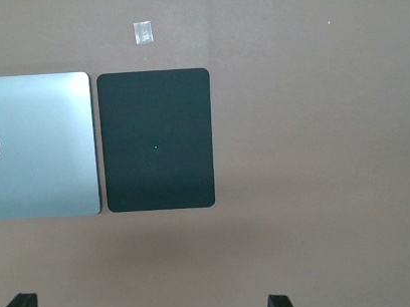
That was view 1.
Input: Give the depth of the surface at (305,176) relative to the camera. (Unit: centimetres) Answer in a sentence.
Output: It's roughly 59.5 cm from the lens.
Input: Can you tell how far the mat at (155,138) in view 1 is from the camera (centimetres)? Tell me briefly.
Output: About 57.0 cm.
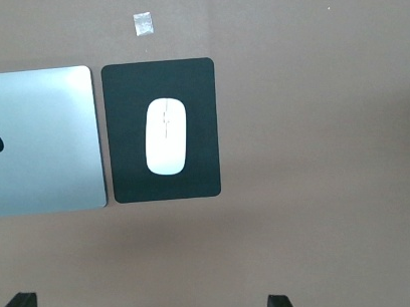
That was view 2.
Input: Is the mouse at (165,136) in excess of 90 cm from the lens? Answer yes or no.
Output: No.
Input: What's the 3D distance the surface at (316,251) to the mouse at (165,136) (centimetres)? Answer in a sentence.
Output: My estimate is 30.3 cm.
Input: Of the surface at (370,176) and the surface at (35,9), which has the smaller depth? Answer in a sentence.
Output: The surface at (35,9) is closer to the camera.
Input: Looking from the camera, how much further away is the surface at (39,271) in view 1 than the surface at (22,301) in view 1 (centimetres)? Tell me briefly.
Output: Something like 45.1 cm.
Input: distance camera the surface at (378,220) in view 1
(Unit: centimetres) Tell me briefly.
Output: 61.4 cm from the camera.
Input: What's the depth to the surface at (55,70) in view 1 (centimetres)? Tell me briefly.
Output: Somewhere near 54.5 cm.
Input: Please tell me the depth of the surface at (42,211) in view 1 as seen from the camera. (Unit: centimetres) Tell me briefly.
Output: Somewhere near 57.1 cm.
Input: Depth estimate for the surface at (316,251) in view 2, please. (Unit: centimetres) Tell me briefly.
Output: 62.8 cm from the camera.
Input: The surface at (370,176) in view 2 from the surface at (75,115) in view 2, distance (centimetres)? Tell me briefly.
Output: roughly 45.4 cm
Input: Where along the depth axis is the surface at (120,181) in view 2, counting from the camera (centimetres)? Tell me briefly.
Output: Depth: 57.9 cm.
